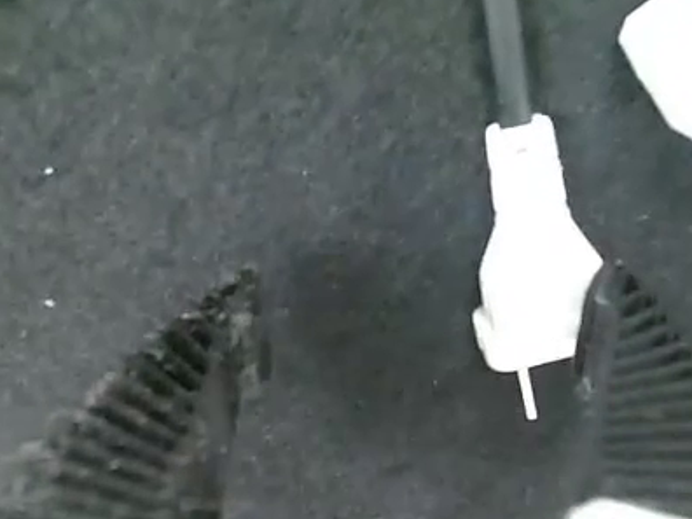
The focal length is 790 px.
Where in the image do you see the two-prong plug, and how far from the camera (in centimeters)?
(528,268), 12.7 centimeters

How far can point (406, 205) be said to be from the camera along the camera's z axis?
128 mm

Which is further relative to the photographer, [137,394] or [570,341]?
[570,341]

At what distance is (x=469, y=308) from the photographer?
13.7 cm

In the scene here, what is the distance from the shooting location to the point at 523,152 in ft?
0.40

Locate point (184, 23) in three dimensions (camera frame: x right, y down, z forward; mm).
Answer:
(-24, -35, 114)

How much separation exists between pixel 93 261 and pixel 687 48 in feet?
0.31

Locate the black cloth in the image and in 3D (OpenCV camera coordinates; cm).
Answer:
(137, 182), at (-3.3, -1.2, 12.4)

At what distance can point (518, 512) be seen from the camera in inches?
6.20

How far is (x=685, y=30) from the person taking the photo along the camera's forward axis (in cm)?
11.0

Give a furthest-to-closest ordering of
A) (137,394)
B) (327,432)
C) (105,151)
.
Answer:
1. (327,432)
2. (105,151)
3. (137,394)

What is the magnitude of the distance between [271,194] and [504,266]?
0.128ft

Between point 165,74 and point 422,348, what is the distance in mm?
64

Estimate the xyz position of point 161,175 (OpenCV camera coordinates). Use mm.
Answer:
(-29, -13, 124)

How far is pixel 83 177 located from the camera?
4.86 inches

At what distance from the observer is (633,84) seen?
122 millimetres

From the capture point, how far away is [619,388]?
9.9 centimetres

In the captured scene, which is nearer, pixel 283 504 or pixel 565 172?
pixel 565 172

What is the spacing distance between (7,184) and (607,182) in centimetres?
9.5
